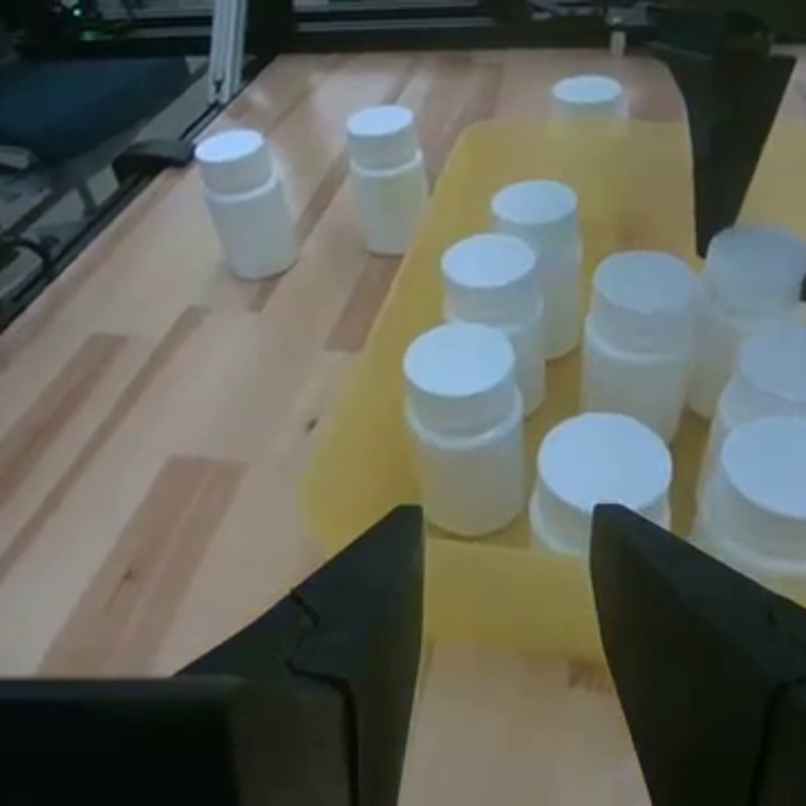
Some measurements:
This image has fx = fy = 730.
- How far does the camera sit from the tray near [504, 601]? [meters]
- 0.205 meters
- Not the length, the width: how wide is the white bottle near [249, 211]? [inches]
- 1.5 inches
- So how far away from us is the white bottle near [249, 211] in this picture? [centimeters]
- 37.6 centimeters
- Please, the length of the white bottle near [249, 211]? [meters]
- 0.075 meters
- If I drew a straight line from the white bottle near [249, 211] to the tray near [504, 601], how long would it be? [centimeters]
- 25.9 centimeters
